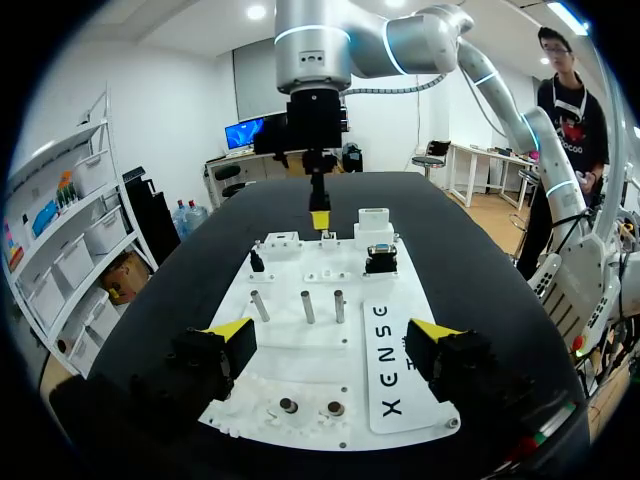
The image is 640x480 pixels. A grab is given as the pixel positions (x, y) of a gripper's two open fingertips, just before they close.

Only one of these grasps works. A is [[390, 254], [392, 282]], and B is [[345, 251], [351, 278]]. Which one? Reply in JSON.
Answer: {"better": "A", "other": "misses"}

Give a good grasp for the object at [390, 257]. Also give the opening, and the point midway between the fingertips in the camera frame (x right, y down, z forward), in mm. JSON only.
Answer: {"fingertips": [[349, 265], [412, 266]], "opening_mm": 82, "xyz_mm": [65, 28, 259]}

